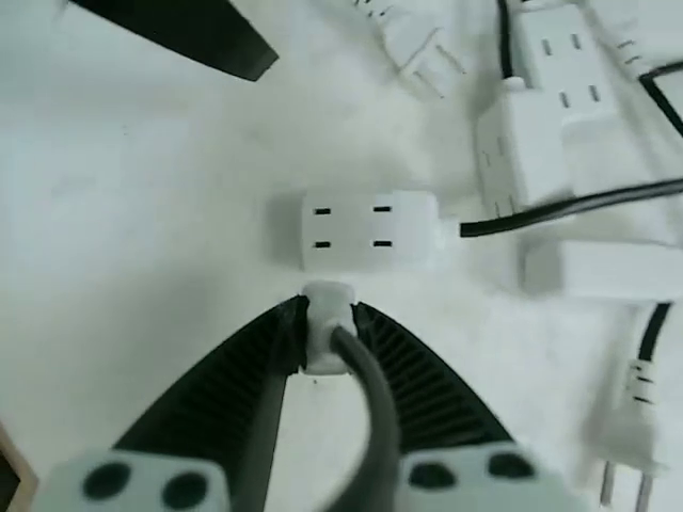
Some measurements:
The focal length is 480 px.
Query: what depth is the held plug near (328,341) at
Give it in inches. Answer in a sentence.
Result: The held plug near (328,341) appears at a camera distance of 4.9 inches.
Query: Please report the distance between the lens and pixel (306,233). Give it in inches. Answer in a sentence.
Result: Judging by eye, pixel (306,233) is 7.1 inches from the camera.
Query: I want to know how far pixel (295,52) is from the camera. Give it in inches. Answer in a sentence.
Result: Pixel (295,52) has a depth from the camera of 8.6 inches.
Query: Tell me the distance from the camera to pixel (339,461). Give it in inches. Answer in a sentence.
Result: Measured from the camera, pixel (339,461) is 7.3 inches away.
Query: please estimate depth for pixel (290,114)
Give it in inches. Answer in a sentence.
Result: The distance between the camera and pixel (290,114) comes out to 8.3 inches.
